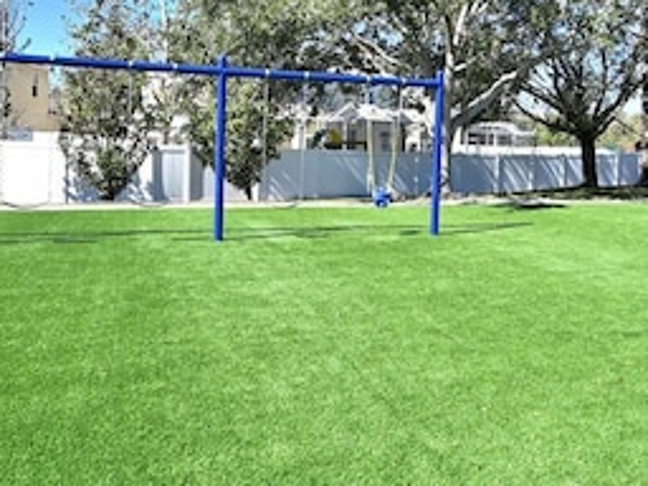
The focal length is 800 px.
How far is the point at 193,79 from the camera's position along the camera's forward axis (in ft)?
64.9

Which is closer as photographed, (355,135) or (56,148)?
(56,148)

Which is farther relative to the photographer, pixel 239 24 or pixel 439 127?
pixel 239 24

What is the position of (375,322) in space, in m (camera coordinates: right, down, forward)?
(0.40, 0.59, 6.18)

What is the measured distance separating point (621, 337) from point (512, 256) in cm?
375

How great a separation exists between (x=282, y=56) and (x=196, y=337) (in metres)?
14.3

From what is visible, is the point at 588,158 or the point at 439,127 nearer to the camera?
the point at 439,127

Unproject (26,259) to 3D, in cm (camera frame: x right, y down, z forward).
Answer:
(-314, 15, 853)

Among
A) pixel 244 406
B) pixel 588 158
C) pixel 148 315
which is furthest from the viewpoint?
pixel 588 158

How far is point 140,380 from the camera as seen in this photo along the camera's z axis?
15.3ft

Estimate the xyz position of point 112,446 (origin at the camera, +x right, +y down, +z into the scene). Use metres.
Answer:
(-0.96, 0.91, 3.78)

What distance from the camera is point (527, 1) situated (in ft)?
55.0

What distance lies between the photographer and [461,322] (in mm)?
6212

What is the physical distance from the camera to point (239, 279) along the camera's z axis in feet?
25.3

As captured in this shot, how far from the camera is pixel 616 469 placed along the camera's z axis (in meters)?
3.68

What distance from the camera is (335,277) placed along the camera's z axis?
7.99 meters

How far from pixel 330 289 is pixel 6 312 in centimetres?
275

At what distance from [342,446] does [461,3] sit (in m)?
14.9

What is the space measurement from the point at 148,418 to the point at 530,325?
3.19 m

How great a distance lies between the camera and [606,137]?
51552 millimetres

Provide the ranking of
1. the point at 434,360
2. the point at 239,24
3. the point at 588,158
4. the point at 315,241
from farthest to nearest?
1. the point at 588,158
2. the point at 239,24
3. the point at 315,241
4. the point at 434,360

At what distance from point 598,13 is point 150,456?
46.7 feet

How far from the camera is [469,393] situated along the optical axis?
4.62m
